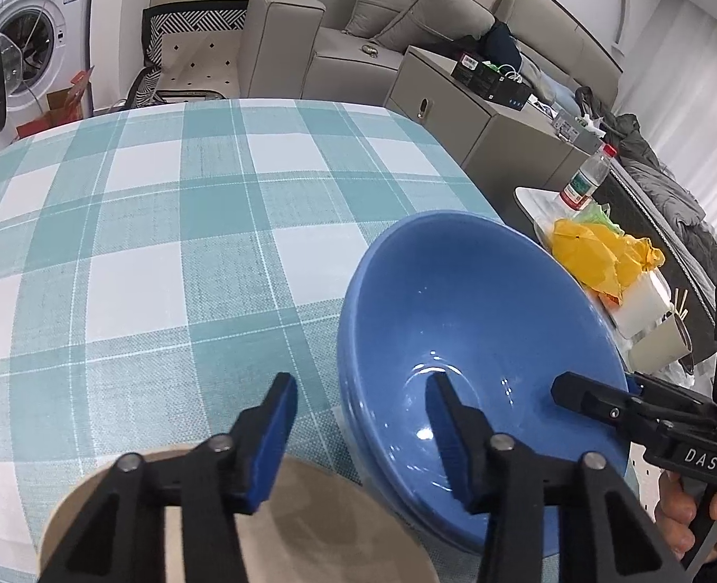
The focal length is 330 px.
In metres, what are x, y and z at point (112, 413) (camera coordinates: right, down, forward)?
(-0.144, 0.070, 0.139)

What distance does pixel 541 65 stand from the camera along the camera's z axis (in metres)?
1.62

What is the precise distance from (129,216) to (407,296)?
0.750 feet

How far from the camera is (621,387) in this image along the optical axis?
136 millimetres

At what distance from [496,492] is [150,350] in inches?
7.63

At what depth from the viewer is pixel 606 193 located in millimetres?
1179

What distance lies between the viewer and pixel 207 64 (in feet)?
4.16

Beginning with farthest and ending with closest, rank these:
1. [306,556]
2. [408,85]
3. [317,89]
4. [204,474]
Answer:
[317,89] > [408,85] > [306,556] > [204,474]

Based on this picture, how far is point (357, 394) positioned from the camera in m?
0.09

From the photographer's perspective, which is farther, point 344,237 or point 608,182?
point 608,182

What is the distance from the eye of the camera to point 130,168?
0.789 ft

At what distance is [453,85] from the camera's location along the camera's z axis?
2.107 ft

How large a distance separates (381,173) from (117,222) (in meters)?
0.27

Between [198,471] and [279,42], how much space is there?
3.590 feet

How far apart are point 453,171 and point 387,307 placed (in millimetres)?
323

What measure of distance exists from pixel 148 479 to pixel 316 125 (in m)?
0.40

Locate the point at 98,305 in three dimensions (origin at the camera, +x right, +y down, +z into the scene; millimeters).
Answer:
(-177, 9, 168)

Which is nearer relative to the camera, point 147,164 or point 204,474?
point 204,474

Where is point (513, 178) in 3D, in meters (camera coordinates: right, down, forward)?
(0.408, -0.299, 0.753)

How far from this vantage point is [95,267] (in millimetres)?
181

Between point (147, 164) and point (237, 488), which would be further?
point (147, 164)

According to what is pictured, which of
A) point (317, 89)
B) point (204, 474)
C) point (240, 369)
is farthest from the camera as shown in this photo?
point (317, 89)

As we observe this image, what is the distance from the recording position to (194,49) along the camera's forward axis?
3.818ft
